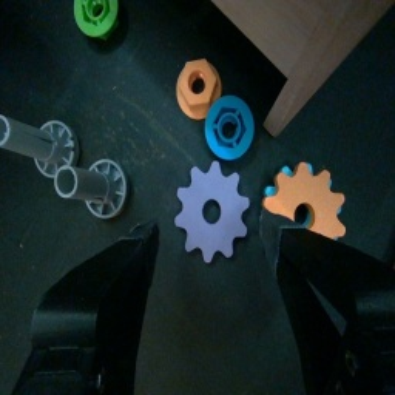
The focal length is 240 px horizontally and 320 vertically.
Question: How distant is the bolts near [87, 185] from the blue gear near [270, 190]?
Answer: Approximately 11.4 centimeters.

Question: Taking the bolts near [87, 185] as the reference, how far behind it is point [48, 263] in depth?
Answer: Roughly 4.6 centimeters farther from the camera.

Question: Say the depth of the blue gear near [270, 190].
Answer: I'd estimate 16.2 centimeters.

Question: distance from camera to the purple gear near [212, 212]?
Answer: 17.4 centimeters or so.

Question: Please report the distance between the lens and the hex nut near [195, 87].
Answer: 17.6 centimeters from the camera.

